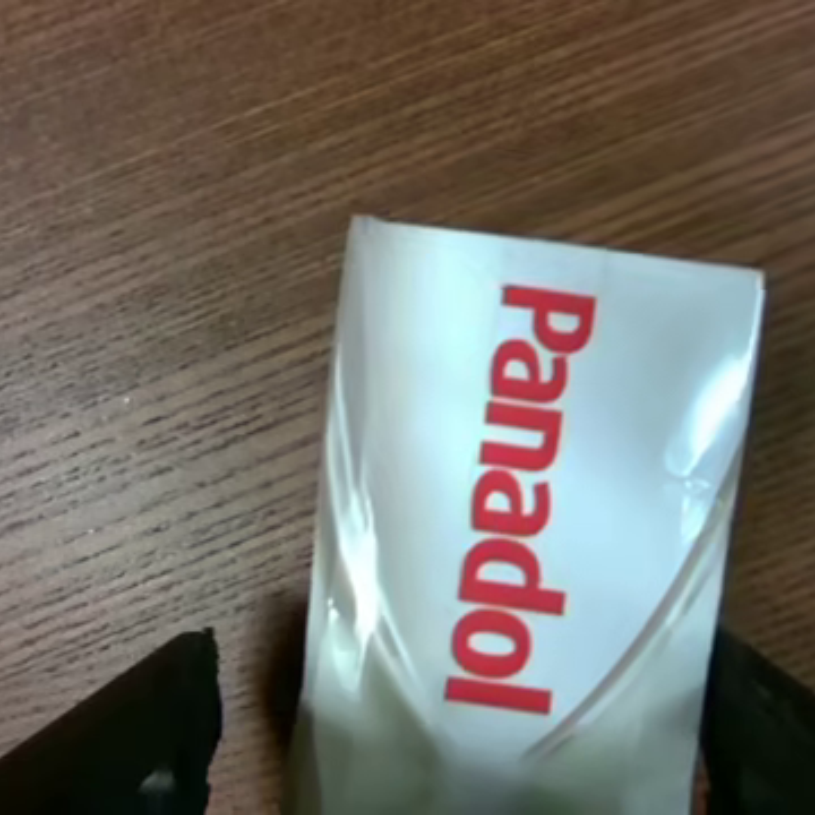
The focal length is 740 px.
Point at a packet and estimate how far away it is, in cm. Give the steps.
Position in the image: (544, 361)
Endpoints: (318, 514), (722, 565)
Span in the image = sqrt((722 - 318)^2 + (565 - 514)^2) = 407 px
Physical span ≈ 4.4 cm
Distance from the camera = focal length * physical span / span in the image = 740 * 4.4 / 407 = 8.0 cm
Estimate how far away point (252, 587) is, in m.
0.111
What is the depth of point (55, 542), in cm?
11.1
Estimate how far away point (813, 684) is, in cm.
10.9
